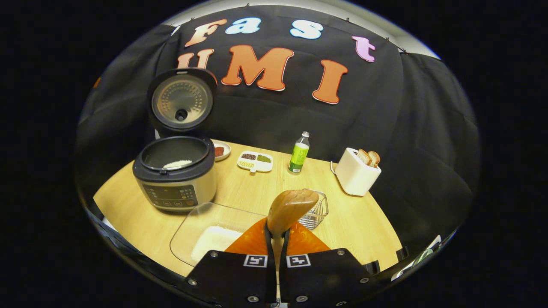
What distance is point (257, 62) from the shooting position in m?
0.546

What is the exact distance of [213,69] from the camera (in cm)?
56.4

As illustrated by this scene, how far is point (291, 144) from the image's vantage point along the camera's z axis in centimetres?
79.4

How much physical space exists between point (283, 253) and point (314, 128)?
74.3 cm

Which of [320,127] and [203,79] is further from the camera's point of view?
[320,127]

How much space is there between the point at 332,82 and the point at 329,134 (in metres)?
0.344

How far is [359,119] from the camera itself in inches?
26.27

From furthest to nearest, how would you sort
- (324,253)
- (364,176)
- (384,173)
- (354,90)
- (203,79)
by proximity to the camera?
(384,173), (354,90), (364,176), (203,79), (324,253)

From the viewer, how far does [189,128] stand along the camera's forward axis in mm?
364

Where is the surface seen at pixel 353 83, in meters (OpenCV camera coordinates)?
(0.448, -0.472, 0.569)

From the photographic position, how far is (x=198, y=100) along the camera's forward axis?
314 millimetres

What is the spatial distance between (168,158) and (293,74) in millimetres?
704

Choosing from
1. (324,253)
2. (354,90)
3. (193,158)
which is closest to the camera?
(324,253)

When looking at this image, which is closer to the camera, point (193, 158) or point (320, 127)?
point (193, 158)

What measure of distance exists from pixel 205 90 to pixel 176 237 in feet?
1.293

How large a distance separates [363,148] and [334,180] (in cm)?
37.5

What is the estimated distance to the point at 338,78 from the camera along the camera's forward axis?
0.568 metres

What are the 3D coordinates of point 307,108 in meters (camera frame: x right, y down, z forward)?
(0.178, -0.295, 0.680)

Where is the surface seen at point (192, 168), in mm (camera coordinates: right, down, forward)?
(-181, 29, 258)

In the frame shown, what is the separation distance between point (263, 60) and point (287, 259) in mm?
807

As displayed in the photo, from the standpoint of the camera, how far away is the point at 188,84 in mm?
254

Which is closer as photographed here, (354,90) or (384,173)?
(354,90)

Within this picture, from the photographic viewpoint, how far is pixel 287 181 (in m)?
0.543
